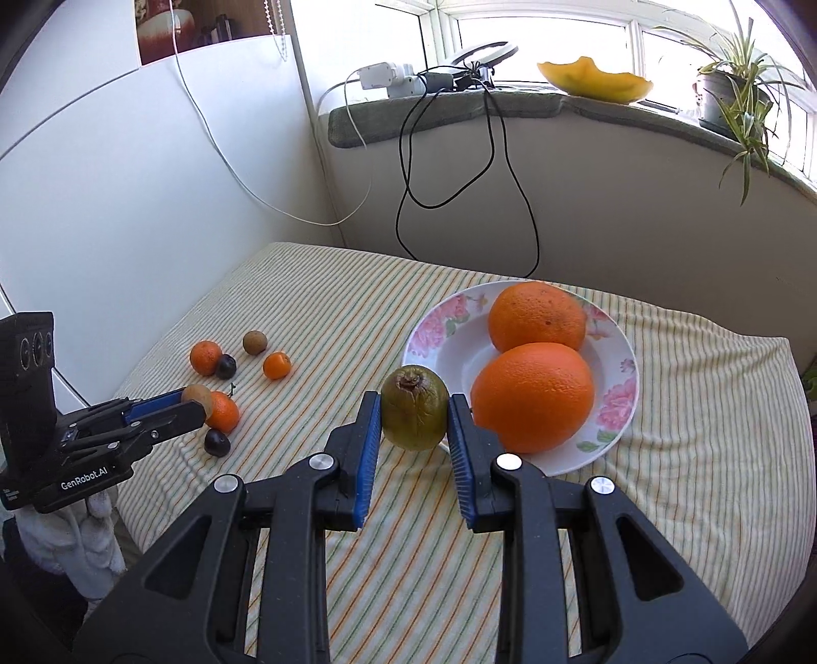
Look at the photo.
Query: Tell me the distance from the viewpoint to the green kiwi. I need it in cm. No need to be exact.
Result: 11 cm
Query: Would a 1 cm slot accommodate the green kiwi widthwise?
Result: No
